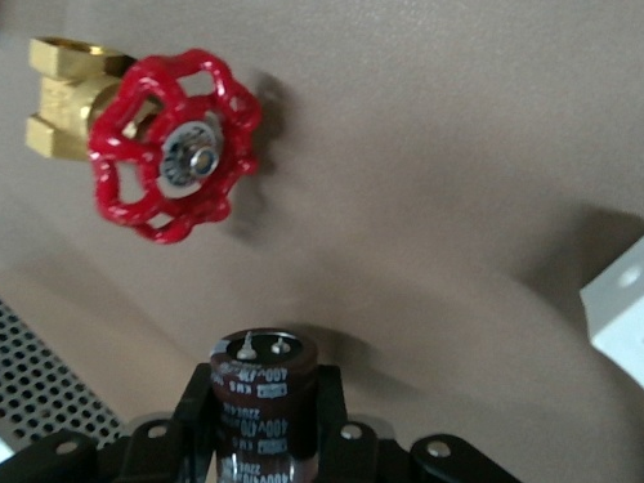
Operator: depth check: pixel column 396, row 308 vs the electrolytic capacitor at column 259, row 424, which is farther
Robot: Pixel column 396, row 308 is further.
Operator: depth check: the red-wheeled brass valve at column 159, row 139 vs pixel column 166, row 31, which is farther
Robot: Pixel column 166, row 31 is further.
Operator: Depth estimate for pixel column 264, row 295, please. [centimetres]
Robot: 16.6 cm.
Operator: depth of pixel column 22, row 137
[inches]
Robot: Approximately 7.1 in.
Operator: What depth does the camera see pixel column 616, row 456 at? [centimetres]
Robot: Estimated at 14.5 cm.
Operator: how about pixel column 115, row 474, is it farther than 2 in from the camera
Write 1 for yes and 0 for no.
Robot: 1
